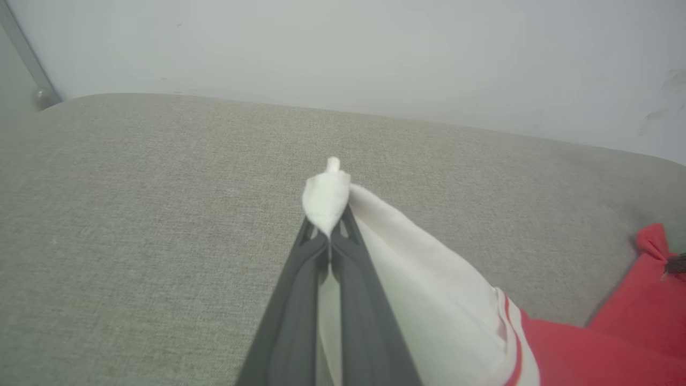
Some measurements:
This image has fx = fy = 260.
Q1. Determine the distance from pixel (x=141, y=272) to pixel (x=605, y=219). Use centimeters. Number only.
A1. 41.4

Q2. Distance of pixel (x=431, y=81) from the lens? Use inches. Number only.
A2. 21.2

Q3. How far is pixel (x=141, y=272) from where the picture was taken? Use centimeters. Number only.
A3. 16.5

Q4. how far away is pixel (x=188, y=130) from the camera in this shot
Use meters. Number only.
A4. 0.290

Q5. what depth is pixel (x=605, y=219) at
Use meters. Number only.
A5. 0.258

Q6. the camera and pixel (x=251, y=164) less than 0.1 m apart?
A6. no

